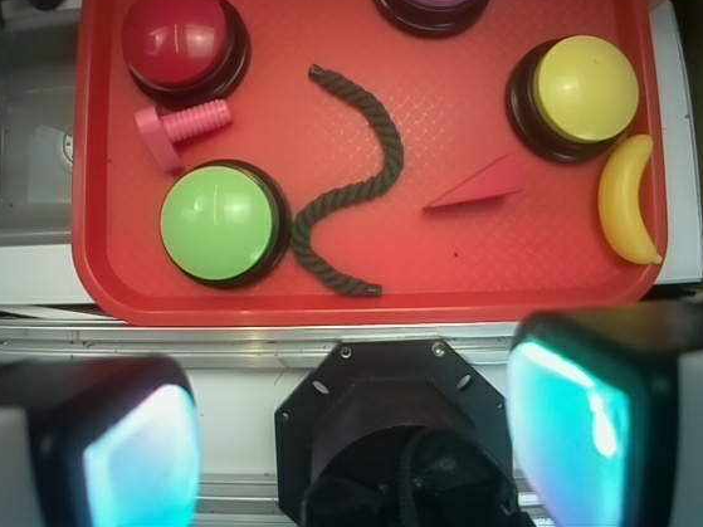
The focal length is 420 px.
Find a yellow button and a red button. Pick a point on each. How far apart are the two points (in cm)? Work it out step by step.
Yellow button: at (585, 83), depth ≈ 25.5 cm
Red button: at (175, 27), depth ≈ 26.2 cm
Difference in the image plane ≈ 26.6 cm
Depth difference = 26.2 − 25.5 = 0.7 cm
Straight-line distance = √(difference in the image plane² + depth difference²) = √(26.6² + 0.7²) = 26.6 cm
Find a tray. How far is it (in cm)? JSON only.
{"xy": [527, 250], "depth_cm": 29.0}
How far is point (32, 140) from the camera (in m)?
0.30
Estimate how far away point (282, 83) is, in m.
0.29
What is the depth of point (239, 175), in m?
0.26
